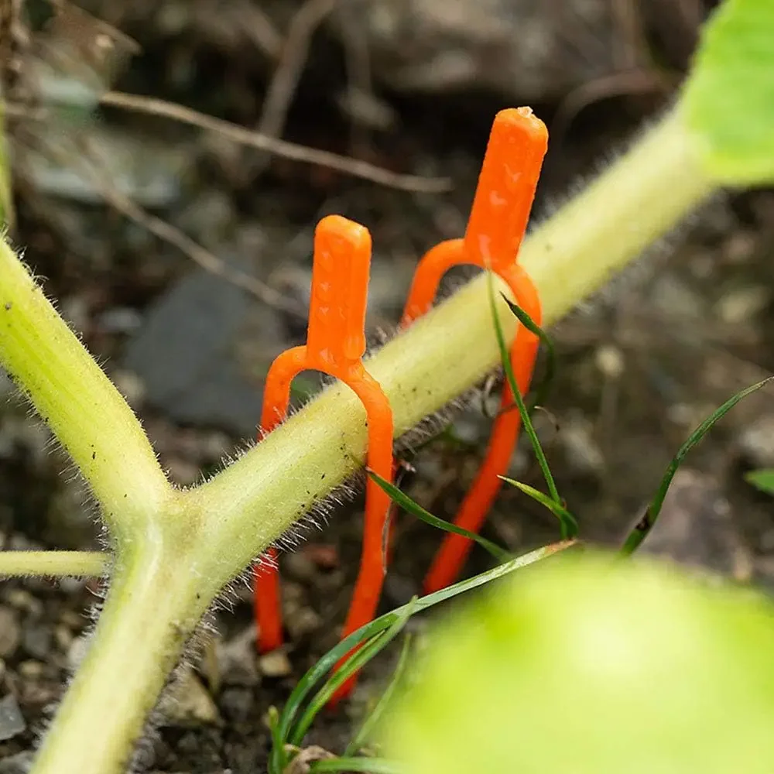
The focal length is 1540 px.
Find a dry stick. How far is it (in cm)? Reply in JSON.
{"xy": [276, 144], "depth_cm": 34.3}
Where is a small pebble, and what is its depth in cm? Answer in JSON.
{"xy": [188, 703], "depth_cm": 31.4}
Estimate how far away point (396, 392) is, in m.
0.30
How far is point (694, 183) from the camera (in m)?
0.34
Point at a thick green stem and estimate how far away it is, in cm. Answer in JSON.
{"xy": [458, 342], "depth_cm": 31.2}
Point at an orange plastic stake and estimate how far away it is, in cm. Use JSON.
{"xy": [344, 366], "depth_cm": 27.1}
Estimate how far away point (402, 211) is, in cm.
44.2
